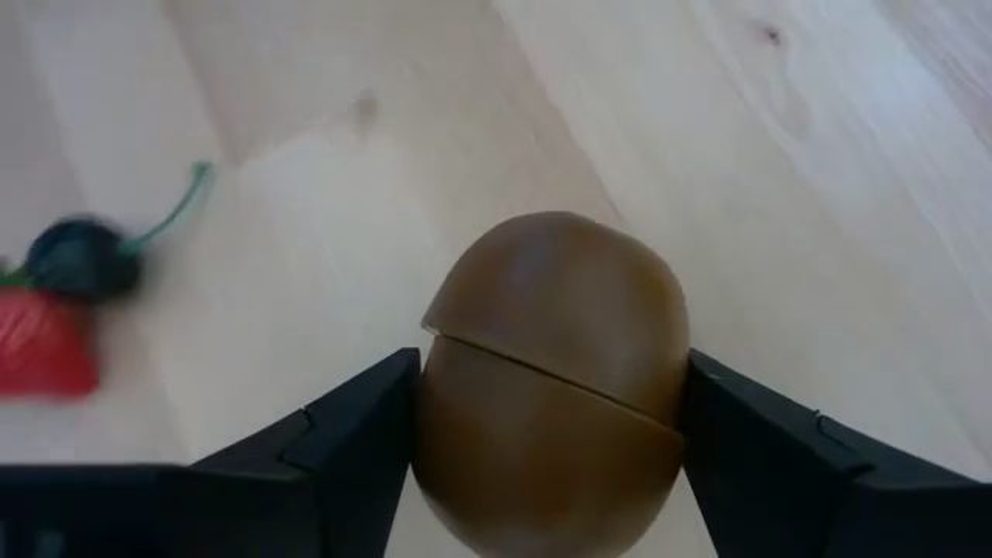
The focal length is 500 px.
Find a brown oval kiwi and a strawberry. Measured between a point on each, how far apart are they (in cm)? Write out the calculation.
Brown oval kiwi: at (554, 365), depth ≈ 8.4 cm
Strawberry: at (39, 344), depth ≈ 13.2 cm
Gap across the image ≈ 13.2 cm
Depth gap = 13.2 − 8.4 = 4.8 cm
Straight-line distance = √(gap across the image² + depth gap²) = √(13.2² + 4.8²) = 14.0 cm
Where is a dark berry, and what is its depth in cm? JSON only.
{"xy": [76, 258], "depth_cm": 13.6}
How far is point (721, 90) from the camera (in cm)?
14.8
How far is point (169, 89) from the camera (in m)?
0.166
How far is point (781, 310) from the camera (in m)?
0.136
